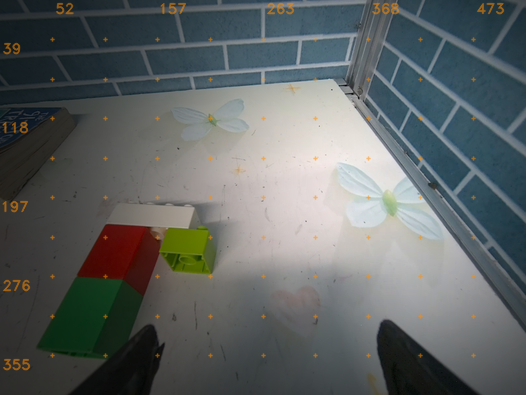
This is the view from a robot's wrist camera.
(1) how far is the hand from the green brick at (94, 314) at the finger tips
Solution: That's about 10.9 cm.
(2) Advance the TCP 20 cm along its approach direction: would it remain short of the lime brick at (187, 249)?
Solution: Nope
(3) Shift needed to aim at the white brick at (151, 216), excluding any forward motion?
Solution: Go 8.9 cm to the left and 0.1 cm up.
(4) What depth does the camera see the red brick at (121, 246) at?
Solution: It's about 15.9 cm away.
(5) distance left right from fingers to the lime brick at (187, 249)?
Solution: About 5.4 cm to the left, I think.
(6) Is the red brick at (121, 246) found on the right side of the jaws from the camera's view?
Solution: Nope
